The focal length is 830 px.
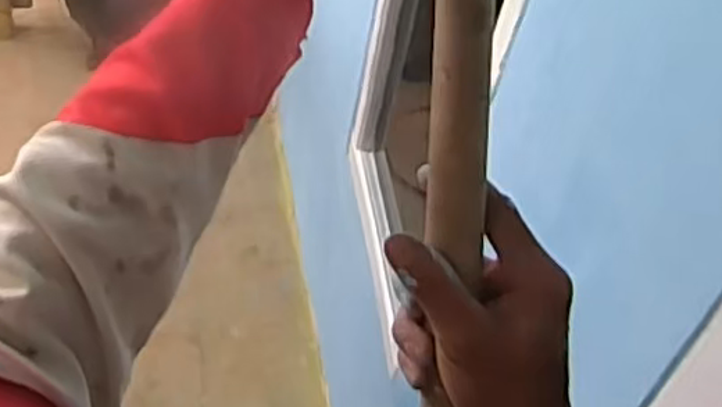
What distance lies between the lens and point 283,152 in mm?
2416

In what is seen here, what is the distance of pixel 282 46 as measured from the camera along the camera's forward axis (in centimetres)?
36.7

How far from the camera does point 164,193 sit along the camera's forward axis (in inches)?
13.65

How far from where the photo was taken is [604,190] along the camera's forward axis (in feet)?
2.317

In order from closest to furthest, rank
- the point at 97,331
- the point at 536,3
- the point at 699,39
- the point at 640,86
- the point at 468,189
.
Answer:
the point at 97,331, the point at 468,189, the point at 699,39, the point at 640,86, the point at 536,3

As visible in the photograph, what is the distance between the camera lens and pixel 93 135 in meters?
0.333

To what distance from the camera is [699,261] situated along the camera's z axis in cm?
60.2

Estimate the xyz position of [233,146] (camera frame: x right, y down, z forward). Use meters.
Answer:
(-0.057, -0.026, 0.369)

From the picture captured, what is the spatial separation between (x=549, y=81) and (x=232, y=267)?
5.043 feet

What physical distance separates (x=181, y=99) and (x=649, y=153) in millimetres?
418

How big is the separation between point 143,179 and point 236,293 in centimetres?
182.3

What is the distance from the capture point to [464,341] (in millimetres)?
416

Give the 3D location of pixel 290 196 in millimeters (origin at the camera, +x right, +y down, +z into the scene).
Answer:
(-208, -20, 2409)

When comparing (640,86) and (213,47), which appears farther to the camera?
(640,86)

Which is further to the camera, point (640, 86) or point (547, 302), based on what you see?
point (640, 86)

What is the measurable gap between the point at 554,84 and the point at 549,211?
11.7 centimetres

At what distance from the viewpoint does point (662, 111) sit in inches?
24.67

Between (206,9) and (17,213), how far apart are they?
0.115 metres

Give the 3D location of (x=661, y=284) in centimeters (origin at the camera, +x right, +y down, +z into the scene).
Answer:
(21.3, 5.8, 64.5)

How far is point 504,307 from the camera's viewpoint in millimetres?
424

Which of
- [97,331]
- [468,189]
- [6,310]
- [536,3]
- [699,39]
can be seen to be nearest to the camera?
[6,310]

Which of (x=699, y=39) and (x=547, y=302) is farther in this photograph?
(x=699, y=39)

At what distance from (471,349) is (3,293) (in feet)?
0.726
